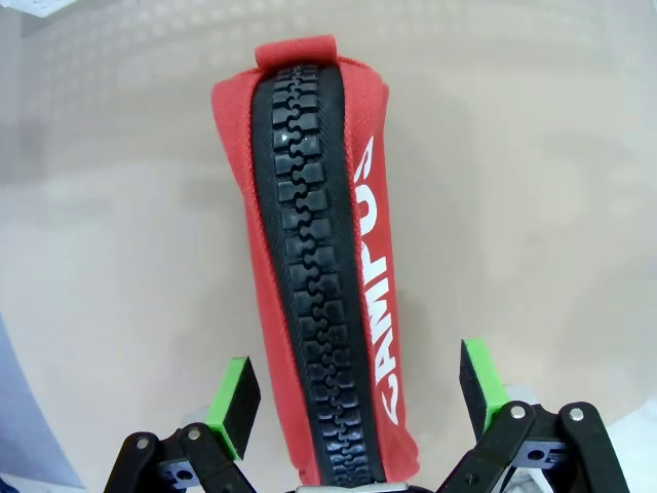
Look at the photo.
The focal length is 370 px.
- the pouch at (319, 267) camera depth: 4.3 in
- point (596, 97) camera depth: 8.2 in
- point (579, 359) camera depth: 9.8 in
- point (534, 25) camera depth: 7.7 in
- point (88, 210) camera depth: 7.6 in
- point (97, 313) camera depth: 8.1 in
